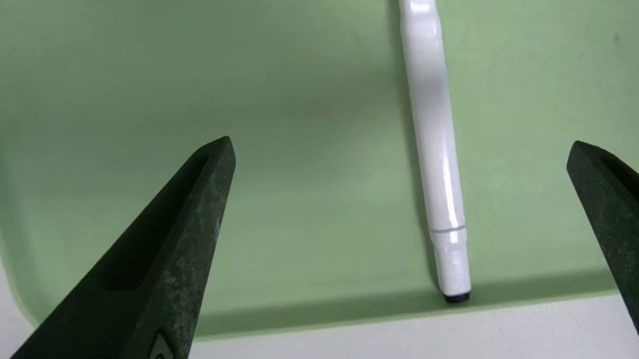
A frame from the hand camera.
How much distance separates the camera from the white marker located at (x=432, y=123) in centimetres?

17.8

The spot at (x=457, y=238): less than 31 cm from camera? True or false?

True.

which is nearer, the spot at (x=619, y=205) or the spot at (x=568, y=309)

spot at (x=619, y=205)

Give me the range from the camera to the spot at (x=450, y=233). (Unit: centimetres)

18.8

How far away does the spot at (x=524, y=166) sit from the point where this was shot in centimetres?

19.5

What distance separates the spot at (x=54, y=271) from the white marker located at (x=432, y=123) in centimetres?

18.1

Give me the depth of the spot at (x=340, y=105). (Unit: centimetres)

19.2

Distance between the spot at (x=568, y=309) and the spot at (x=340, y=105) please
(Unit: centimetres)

15.3

